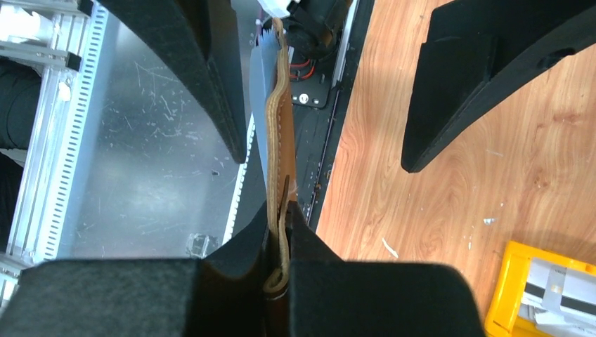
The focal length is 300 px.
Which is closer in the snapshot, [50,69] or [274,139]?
[274,139]

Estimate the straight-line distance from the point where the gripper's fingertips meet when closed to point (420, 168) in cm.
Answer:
7.2

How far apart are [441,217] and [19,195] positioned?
79.3cm

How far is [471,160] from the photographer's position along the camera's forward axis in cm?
41.7

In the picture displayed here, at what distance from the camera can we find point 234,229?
0.495 meters

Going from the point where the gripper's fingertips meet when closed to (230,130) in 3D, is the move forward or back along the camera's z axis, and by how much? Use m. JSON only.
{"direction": "back", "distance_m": 0.022}

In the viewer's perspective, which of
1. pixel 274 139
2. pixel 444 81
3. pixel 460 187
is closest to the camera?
pixel 274 139

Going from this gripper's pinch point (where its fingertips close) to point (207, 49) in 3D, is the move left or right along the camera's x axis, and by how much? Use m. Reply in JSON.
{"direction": "left", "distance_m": 0.021}

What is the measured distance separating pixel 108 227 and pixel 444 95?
0.609m

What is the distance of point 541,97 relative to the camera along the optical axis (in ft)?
1.311

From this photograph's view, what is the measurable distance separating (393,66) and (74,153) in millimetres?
604

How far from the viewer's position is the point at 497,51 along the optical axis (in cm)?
9.7

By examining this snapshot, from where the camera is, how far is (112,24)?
57.2 cm

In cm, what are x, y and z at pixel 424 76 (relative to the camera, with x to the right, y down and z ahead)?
(6.1, -4.3, 14.3)

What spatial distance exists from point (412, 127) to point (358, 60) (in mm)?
344

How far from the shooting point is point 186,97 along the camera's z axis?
52.5 cm

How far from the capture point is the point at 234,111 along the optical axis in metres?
0.123

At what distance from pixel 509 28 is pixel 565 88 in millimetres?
423

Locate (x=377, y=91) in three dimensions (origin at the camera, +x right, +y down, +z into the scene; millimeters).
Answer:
(123, -112, 451)

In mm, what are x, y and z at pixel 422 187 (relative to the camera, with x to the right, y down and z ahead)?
(181, 29, 431)

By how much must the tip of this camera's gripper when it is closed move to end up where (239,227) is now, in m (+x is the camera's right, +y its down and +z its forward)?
(-0.085, 0.079, 0.344)

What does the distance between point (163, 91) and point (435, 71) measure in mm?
511

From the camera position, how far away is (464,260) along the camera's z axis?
0.414 m

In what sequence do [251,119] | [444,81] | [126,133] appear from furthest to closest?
[126,133] → [251,119] → [444,81]

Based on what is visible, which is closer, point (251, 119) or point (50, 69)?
point (251, 119)

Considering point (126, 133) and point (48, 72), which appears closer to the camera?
point (126, 133)

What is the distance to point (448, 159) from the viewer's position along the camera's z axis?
0.425m
